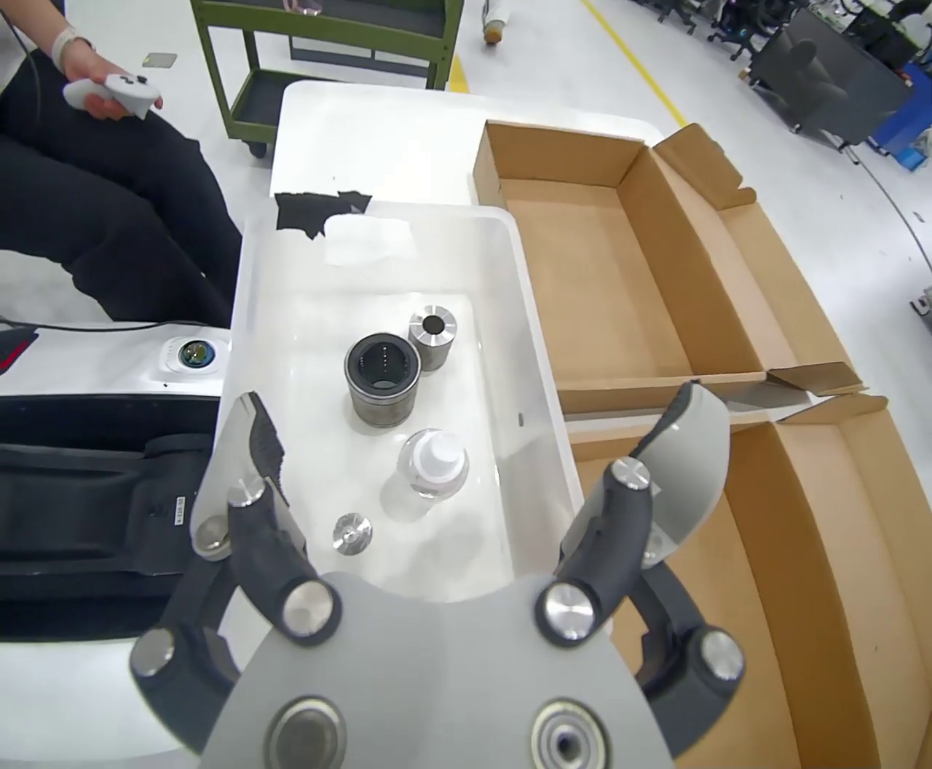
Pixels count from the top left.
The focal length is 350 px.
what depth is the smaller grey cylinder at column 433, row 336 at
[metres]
about 0.275 m
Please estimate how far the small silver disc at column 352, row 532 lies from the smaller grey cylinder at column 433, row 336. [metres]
about 0.148 m
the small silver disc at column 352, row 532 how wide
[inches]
about 1.0 in
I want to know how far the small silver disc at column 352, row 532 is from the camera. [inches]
about 8.4 in
